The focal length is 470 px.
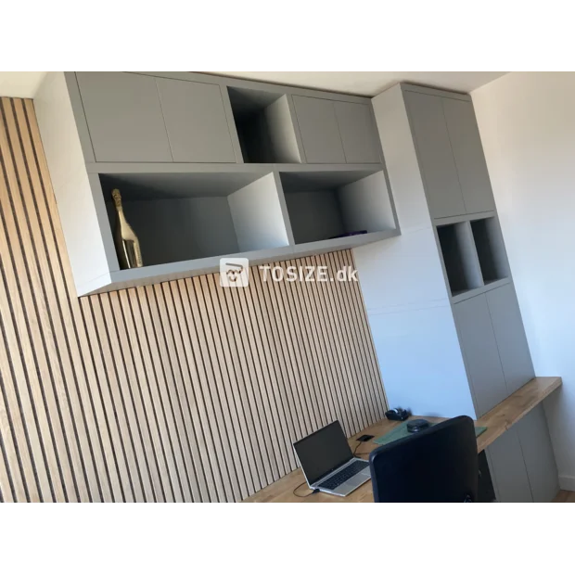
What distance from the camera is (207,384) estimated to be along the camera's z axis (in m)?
2.41

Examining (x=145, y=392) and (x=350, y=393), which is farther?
(x=350, y=393)

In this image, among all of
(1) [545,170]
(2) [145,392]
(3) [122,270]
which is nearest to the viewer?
(3) [122,270]

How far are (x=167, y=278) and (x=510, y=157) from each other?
8.45 ft

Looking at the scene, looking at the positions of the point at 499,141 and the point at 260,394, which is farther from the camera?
the point at 499,141

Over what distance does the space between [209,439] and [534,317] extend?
2.44m

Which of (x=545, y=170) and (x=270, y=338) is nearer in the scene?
(x=270, y=338)

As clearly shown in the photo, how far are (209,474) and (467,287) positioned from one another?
2092 mm

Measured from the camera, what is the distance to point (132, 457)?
2.11 metres

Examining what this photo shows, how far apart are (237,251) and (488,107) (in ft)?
7.08

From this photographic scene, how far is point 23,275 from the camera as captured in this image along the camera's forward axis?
193 cm

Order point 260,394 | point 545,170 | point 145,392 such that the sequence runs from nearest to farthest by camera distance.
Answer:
point 145,392, point 260,394, point 545,170

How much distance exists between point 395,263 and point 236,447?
1.52 meters

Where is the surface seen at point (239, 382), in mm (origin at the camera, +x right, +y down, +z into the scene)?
(-254, 506, 2529)

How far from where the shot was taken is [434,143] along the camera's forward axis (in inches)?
120

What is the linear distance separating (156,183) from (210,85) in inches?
21.5

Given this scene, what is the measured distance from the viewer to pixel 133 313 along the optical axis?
2.21 metres

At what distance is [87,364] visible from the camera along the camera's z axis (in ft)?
6.72

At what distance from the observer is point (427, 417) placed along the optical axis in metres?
3.06

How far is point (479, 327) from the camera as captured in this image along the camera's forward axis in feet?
9.99

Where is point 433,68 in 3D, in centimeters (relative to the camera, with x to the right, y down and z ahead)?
(84, -126, 274)

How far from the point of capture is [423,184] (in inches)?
114

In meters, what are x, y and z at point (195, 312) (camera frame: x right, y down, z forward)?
(-0.47, 0.13, 2.43)
